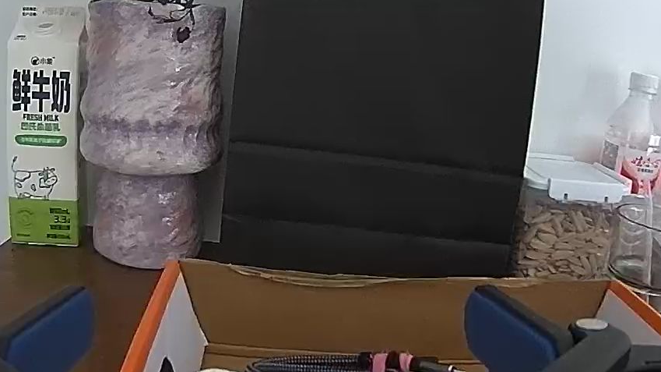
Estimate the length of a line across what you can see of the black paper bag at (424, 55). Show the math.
True span: about 24.6 cm
Opposite edges: (240, 36), (536, 67)
Apparent span = sqrt((536 - 240)^2 + (67 - 36)^2) = 298 px
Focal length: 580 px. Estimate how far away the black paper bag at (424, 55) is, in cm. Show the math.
Depth = focal length * true span / apparent span = 580 * 24.6 / 298 = 47.9 cm
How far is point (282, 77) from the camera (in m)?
0.48
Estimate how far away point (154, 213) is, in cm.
51.0
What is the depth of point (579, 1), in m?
0.54
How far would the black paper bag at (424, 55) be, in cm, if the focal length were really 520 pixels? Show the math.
Depth = focal length * true span / apparent span = 520 * 24.6 / 298 = 42.9 cm
